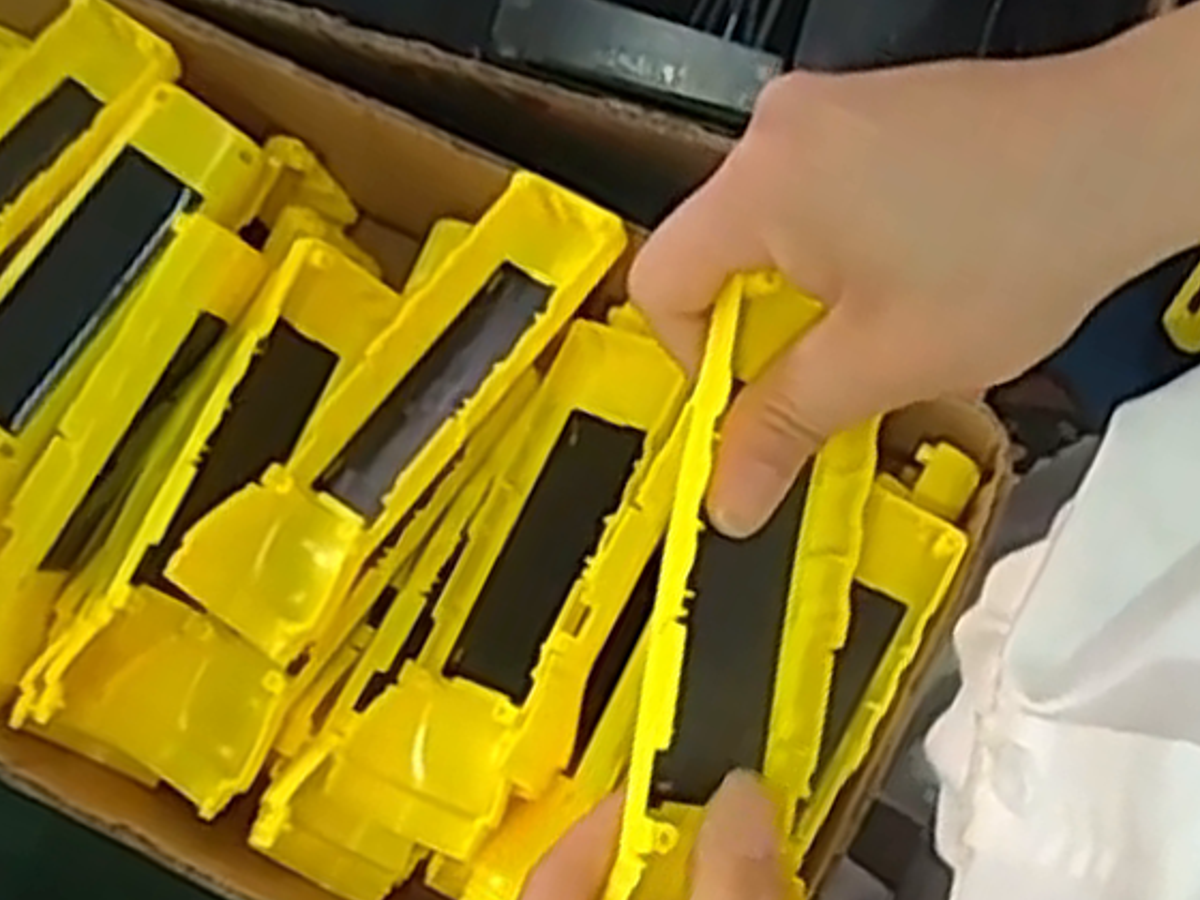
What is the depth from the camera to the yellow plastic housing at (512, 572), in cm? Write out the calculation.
Opposite edges: (658, 347), (389, 837)
True size parallel to the image plane ≈ 16.4 cm
Size in pixels = √((658 − 389)² + (837 − 347)²) = 559 px
Focal length ≈ 1570 px
Depth = focal length × true size ÷ size in pixels = 1570 × 16.4 ÷ 559 = 46.1 cm
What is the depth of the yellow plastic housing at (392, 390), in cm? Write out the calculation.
Opposite edges: (566, 192), (219, 627)
True size parallel to the image plane ≈ 16.5 cm
Size in pixels = √((566 − 219)² + (627 − 192)²) = 556 px
Depth = focal length × true size ÷ size in pixels = 1570 × 16.5 ÷ 556 = 46.6 cm
